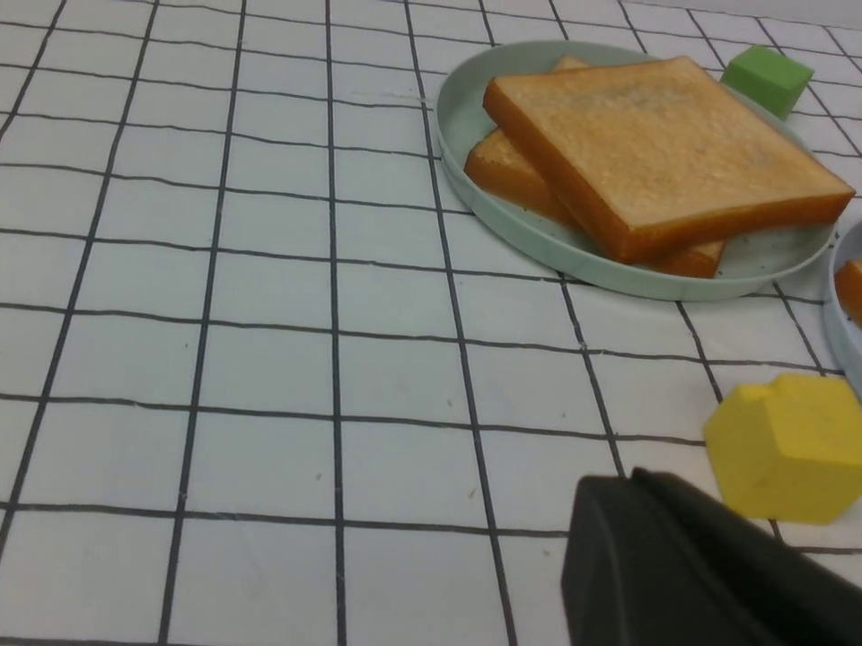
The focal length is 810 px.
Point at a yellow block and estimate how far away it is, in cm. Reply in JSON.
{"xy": [796, 449], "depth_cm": 24.1}
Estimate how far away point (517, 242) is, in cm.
33.2
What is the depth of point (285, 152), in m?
0.366
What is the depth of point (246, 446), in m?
0.255
